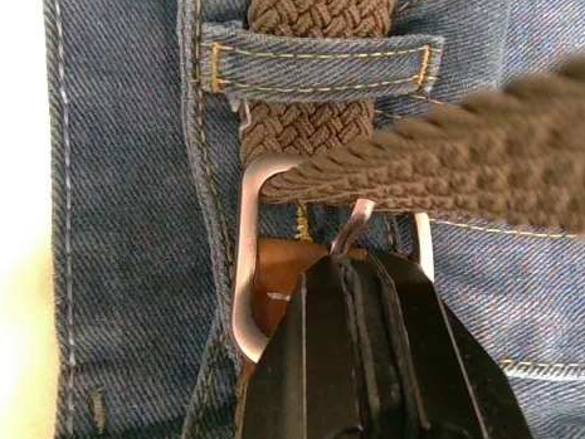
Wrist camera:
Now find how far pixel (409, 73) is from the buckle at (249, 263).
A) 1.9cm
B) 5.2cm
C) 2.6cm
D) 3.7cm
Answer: B
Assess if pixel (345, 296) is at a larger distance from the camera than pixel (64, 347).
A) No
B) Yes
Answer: A
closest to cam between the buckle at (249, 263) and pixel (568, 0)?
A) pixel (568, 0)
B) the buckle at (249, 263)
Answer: B
